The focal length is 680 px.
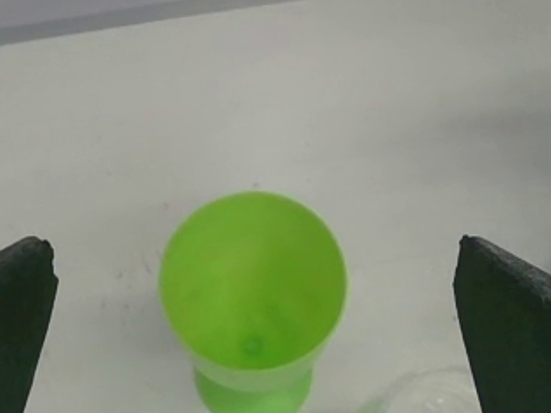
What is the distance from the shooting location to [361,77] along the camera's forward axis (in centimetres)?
55.8

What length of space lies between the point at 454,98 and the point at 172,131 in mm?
229

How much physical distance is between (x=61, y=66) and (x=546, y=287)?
51.1cm

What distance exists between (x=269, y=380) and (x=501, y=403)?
184 millimetres

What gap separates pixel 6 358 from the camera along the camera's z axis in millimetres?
121

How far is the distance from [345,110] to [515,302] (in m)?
0.436

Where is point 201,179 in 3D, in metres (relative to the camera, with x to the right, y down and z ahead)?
(-0.055, -0.020, 0.508)

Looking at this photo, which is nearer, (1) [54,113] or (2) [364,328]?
(2) [364,328]

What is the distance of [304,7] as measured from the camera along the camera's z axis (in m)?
0.592

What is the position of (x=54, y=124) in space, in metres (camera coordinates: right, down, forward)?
(-0.174, -0.065, 0.526)

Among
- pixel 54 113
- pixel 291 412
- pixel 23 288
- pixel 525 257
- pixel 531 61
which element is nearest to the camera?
pixel 23 288

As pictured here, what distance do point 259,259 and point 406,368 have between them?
0.508ft

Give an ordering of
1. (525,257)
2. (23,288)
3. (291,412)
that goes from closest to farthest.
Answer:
1. (23,288)
2. (291,412)
3. (525,257)

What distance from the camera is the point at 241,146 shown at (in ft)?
1.714

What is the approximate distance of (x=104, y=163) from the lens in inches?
20.15

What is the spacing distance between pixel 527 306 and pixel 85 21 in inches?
21.71

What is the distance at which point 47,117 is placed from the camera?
0.530 meters

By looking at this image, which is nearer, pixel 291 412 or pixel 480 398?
pixel 480 398

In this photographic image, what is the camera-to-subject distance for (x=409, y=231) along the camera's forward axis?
494 mm

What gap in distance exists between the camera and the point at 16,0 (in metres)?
0.565

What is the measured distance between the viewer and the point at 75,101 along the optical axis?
0.538 meters

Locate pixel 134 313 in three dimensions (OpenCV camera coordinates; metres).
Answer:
(-0.095, 0.071, 0.459)

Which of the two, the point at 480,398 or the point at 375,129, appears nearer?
the point at 480,398
